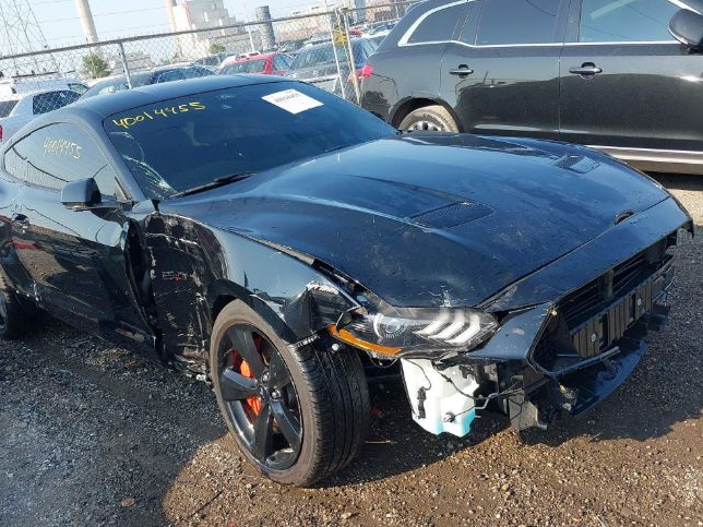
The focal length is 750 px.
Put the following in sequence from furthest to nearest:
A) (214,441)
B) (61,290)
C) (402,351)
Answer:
(61,290)
(214,441)
(402,351)

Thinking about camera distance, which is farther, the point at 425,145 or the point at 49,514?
the point at 425,145

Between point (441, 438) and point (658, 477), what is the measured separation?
2.84 feet

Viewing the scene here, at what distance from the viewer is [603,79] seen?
5829 millimetres

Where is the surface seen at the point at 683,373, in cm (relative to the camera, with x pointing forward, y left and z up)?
(339, -149, -49)

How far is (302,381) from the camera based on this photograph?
2614mm

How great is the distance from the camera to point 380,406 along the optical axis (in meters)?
3.35

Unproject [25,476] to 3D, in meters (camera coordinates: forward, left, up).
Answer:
(3.49, 1.54, -1.01)

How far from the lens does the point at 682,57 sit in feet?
17.8

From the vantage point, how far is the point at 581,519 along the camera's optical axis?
2602 mm

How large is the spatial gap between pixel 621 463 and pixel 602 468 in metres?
0.08

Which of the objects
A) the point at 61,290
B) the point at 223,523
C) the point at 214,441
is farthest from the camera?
the point at 61,290

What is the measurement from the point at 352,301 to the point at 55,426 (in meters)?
2.30

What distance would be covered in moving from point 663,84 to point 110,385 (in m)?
4.36

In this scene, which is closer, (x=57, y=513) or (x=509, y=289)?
(x=509, y=289)

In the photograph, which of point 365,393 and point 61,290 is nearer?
point 365,393

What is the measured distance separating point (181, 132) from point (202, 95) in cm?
38

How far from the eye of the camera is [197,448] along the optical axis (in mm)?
3440

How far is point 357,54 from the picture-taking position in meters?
14.0

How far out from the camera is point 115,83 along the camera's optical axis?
13732mm

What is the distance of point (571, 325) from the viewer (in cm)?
254

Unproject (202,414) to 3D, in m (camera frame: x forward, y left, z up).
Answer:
(3.75, 0.75, -0.76)

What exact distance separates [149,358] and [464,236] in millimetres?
1834
